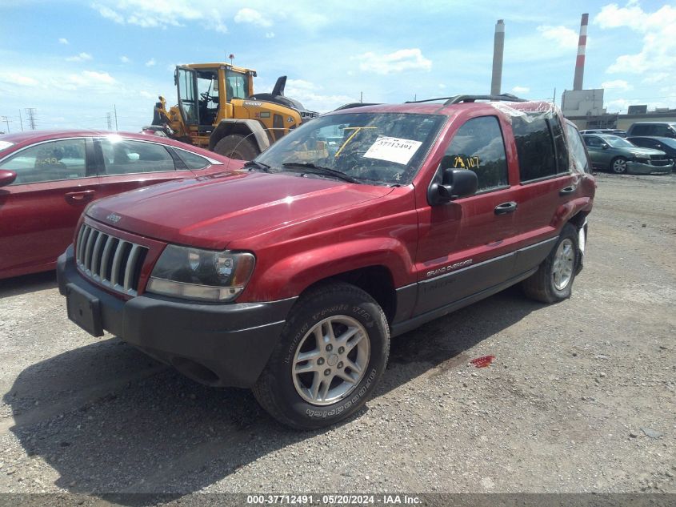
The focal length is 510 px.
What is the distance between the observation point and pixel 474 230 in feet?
11.5

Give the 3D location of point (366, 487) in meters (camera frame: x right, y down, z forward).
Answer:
(0.14, 1.10, 2.38)

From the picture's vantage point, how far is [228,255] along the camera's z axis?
2354 mm

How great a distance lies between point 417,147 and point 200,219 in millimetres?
1526

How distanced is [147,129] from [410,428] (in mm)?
14122

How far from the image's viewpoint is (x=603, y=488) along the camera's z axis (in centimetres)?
242

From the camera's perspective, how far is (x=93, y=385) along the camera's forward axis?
321cm

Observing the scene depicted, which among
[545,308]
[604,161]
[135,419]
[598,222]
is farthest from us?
[604,161]

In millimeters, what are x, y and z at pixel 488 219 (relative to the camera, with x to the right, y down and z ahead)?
(1074, -246, 3613)

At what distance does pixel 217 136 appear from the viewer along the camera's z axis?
39.2ft

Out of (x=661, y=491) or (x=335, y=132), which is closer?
(x=661, y=491)

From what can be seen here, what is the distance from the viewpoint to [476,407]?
309cm

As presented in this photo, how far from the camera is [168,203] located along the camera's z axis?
9.28 ft

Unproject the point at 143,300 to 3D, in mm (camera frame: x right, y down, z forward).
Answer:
(-918, 223, 2389)

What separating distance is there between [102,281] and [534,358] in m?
2.98

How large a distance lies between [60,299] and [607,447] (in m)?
4.52

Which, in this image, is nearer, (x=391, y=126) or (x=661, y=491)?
(x=661, y=491)

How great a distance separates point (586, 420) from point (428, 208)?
5.10ft

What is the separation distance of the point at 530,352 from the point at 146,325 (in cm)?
283

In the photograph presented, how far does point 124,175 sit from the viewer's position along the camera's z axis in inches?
208

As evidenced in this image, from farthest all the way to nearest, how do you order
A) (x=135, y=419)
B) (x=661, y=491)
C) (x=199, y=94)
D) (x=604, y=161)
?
(x=604, y=161)
(x=199, y=94)
(x=135, y=419)
(x=661, y=491)

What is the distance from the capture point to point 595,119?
4909 cm

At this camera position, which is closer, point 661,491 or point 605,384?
point 661,491
